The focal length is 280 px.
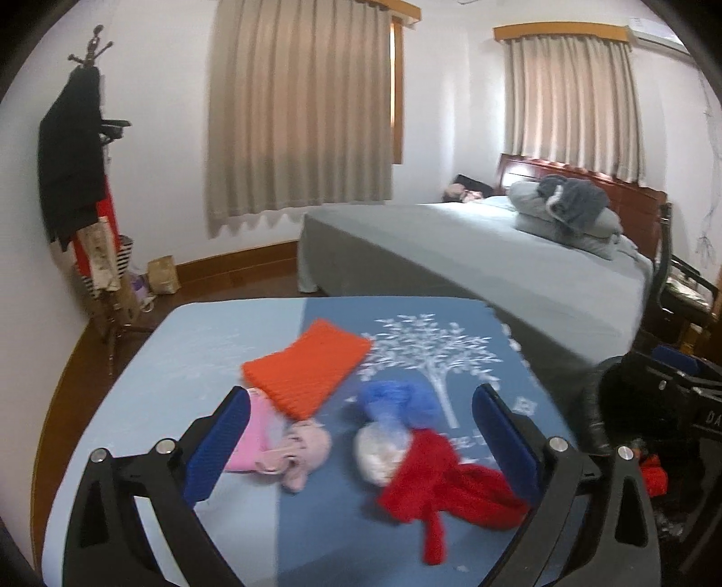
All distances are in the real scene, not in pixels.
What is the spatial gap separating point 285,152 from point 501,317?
182.2 centimetres

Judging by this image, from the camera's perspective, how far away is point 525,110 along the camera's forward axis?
5.796ft

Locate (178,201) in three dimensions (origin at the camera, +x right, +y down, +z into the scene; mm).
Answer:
(-1269, -741, 1515)

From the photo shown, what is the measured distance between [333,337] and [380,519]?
8.94 inches

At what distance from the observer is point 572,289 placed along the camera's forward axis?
2.123ft

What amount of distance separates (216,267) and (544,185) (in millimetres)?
2255

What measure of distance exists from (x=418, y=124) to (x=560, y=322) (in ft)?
8.18

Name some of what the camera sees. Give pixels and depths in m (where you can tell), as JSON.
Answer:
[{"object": "crumpled blue plastic bag", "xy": [397, 397]}, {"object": "grey bed", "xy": [496, 253], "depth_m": 0.931}, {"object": "coat rack", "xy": [76, 180]}, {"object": "blue tree-print tablecloth", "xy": [216, 343], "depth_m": 0.363}, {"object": "red cloth", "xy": [446, 487], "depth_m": 0.180}]

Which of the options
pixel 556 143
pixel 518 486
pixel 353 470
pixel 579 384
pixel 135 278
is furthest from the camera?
pixel 556 143

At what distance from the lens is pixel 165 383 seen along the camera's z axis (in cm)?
28.2

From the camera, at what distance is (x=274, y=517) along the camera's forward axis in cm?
16.4

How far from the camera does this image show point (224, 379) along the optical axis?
30.1 centimetres

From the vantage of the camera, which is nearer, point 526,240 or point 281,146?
point 526,240

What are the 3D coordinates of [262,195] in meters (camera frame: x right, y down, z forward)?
(-0.706, -0.809, 1.791)

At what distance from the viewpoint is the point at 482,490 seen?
0.17 metres

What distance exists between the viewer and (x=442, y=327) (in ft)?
1.35

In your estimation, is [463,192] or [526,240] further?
[463,192]

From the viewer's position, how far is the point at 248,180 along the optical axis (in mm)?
1682
